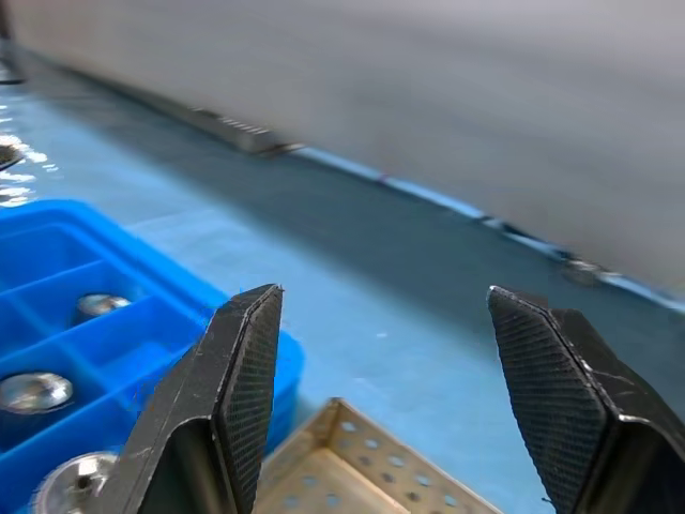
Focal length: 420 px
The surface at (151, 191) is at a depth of 0.46 meters.
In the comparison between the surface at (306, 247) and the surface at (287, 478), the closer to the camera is the surface at (287, 478).
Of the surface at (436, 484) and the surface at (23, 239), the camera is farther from the surface at (23, 239).
